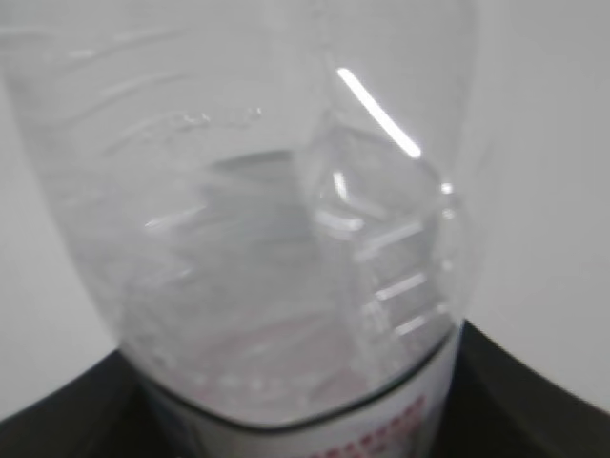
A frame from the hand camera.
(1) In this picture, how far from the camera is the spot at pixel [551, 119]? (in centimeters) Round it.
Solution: 30cm
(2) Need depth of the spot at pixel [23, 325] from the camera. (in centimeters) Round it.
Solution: 28cm
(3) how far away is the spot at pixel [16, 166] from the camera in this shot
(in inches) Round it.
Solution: 12in
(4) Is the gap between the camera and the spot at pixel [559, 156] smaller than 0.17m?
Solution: no
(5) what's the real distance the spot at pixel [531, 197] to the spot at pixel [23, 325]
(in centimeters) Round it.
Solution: 31cm
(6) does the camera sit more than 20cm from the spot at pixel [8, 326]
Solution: yes
